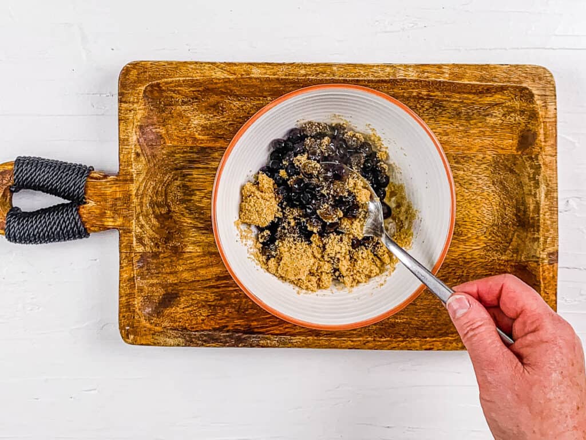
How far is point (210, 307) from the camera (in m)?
0.345
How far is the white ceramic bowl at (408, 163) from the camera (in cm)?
32.5
